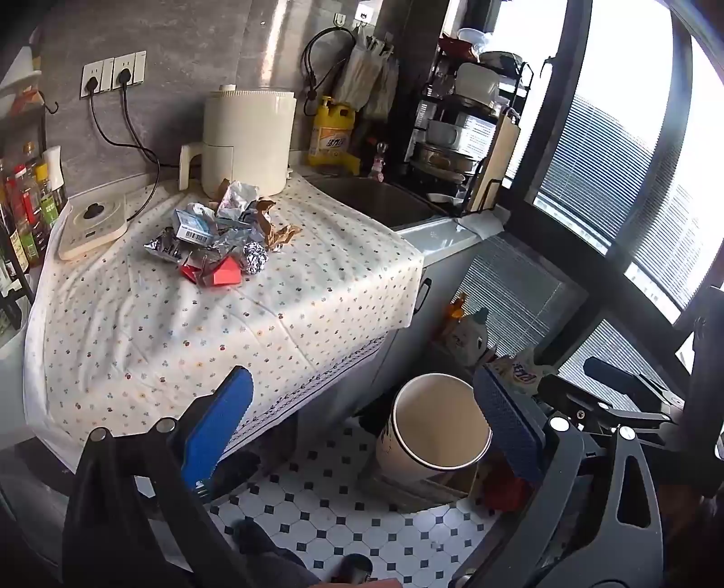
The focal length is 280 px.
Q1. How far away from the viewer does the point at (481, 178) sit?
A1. Roughly 65.7 centimeters from the viewpoint.

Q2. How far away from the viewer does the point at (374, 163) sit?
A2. Roughly 75.8 centimeters from the viewpoint.

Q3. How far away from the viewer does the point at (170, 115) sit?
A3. Roughly 48.0 centimeters from the viewpoint.

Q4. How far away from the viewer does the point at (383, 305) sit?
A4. Roughly 53.3 centimeters from the viewpoint.

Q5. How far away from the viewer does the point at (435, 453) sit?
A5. Roughly 65.3 centimeters from the viewpoint.

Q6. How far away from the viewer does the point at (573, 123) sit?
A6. Roughly 56.2 centimeters from the viewpoint.

